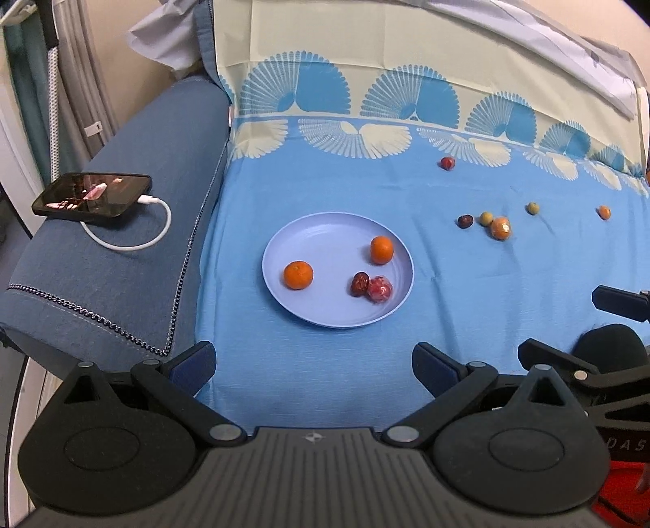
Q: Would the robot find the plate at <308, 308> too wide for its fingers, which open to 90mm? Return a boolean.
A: True
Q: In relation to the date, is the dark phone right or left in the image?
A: Left.
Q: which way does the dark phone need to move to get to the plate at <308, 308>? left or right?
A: Right.
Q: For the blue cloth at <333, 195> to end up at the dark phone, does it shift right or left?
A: Left.
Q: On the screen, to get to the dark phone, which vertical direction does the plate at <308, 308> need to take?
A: Up.
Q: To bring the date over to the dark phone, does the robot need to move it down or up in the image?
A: Up.
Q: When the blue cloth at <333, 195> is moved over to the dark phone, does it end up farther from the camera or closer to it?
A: Closer.
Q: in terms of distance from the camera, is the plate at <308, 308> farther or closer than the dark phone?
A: Farther.
